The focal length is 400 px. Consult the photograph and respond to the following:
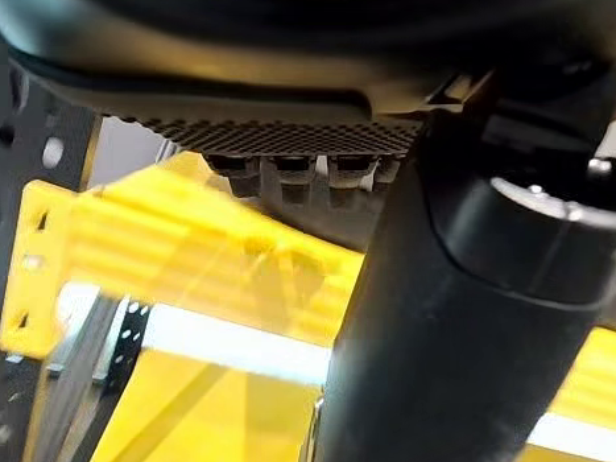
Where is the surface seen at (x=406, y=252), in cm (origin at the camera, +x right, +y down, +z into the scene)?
(1.6, 0.4, 6.5)

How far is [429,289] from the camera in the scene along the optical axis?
0.061 m

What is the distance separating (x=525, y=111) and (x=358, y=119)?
0.025 m

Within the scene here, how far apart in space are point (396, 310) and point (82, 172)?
21.0 centimetres

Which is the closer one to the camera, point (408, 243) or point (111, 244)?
point (408, 243)

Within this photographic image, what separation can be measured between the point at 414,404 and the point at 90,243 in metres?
0.203

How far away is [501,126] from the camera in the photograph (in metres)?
0.055

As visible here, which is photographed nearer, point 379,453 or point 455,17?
point 455,17

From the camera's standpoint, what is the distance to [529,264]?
2.13 inches

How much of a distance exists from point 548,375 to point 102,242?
21.6 centimetres

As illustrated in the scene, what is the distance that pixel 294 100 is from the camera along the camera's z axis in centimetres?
6.1

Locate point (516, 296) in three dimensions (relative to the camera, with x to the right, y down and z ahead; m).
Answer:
(0.029, 0.009, 0.056)

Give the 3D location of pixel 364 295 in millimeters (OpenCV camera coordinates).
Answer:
(11, 13, 77)

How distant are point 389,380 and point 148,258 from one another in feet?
0.593

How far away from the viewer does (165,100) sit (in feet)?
0.199

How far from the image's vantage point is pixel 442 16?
1.83 inches

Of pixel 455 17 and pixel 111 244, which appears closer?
pixel 455 17

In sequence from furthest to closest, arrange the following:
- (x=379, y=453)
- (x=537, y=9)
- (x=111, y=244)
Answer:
(x=111, y=244) → (x=379, y=453) → (x=537, y=9)

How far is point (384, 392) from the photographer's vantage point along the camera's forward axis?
2.79 inches

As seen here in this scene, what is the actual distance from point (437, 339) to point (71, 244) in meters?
0.215

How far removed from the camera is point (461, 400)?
6.5cm

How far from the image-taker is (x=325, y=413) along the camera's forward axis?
3.58 inches

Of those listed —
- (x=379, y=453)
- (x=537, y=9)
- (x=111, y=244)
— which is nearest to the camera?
(x=537, y=9)
